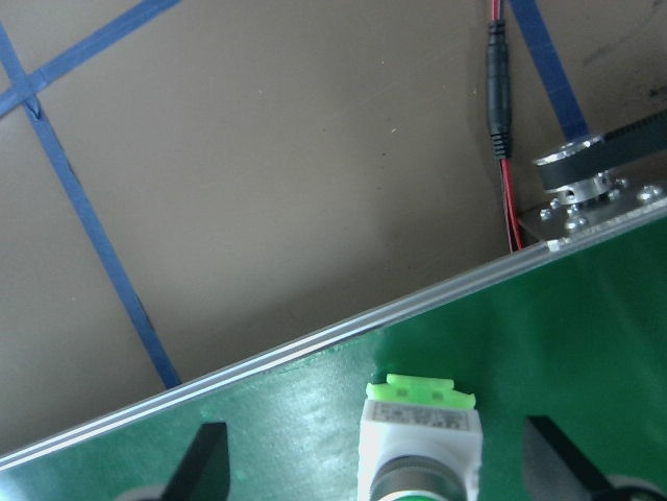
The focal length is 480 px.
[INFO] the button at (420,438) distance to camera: 7.2 in.
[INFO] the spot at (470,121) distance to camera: 8.8 in.
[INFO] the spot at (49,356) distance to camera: 11.2 in.
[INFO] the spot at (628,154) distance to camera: 6.7 in.
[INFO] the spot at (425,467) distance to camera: 7.1 in.
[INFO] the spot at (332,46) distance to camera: 9.0 in.
